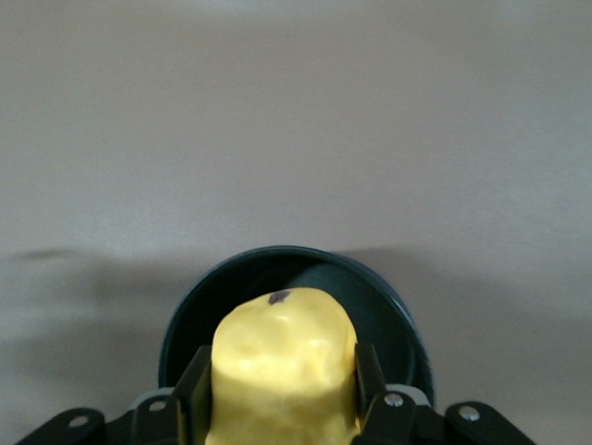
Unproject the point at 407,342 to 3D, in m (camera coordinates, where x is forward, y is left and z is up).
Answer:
(0.264, -0.073, -0.078)

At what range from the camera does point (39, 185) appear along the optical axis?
0.39 meters

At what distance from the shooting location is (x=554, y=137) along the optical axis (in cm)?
27.9

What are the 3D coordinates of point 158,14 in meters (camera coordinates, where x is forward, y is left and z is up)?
(0.368, 0.124, 0.188)

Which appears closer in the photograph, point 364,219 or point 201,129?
point 364,219

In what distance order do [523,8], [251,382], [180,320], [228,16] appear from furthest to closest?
[228,16] > [523,8] > [180,320] > [251,382]

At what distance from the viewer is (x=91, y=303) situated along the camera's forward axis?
1.219 feet

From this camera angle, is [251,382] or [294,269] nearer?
[251,382]

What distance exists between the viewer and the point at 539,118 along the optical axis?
0.28 meters

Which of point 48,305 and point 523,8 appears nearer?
point 523,8

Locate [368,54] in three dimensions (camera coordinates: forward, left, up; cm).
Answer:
(31.8, -5.7, 13.3)

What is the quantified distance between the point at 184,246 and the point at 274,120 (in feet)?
0.42

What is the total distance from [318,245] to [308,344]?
18.5cm

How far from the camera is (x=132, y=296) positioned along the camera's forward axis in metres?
0.36

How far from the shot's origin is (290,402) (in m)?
0.13

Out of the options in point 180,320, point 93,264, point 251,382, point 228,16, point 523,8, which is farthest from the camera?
point 93,264

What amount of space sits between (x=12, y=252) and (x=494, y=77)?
0.45 metres

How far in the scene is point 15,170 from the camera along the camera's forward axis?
1.313ft

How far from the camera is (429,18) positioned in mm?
307

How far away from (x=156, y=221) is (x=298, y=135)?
0.473 feet

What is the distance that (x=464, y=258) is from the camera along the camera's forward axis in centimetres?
29.0

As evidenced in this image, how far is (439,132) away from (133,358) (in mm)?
314

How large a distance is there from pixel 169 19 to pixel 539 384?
0.42 metres
